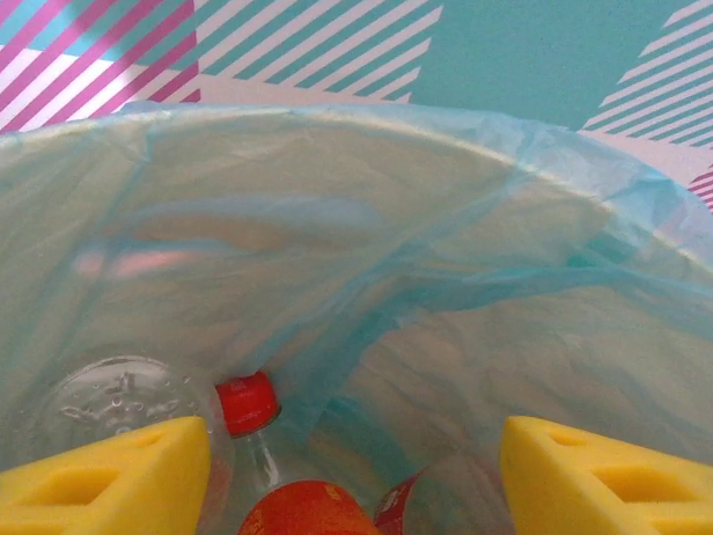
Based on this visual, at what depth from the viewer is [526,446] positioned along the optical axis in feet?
0.26

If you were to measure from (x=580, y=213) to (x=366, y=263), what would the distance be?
0.07 metres

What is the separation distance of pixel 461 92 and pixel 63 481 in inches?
7.46

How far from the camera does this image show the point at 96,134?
0.309 ft

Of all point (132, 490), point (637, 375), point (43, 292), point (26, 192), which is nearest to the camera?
point (132, 490)

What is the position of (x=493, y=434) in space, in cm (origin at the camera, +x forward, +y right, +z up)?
(18.6, 5.6, -6.8)

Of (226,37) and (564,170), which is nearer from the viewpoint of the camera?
(564,170)

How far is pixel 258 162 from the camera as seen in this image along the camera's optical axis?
0.12 m

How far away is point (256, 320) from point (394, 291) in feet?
0.18

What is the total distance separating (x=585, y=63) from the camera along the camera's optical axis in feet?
0.61

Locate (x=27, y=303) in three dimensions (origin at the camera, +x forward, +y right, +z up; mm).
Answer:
(112, -83, -9)

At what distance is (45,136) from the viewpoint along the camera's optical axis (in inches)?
3.57

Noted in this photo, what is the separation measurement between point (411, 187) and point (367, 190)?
0.01m

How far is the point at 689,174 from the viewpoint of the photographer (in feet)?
0.82

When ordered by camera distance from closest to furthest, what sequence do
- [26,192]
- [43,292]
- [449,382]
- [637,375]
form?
[26,192]
[43,292]
[637,375]
[449,382]

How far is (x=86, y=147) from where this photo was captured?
94 mm

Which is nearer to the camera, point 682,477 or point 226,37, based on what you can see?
point 682,477

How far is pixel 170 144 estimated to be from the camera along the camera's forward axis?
10.2cm

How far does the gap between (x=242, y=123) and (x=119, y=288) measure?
65 millimetres

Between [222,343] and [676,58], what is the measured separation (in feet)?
0.72

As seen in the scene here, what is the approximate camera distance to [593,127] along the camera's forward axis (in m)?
0.22

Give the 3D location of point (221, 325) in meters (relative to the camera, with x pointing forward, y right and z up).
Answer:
(0.169, -0.050, -0.022)
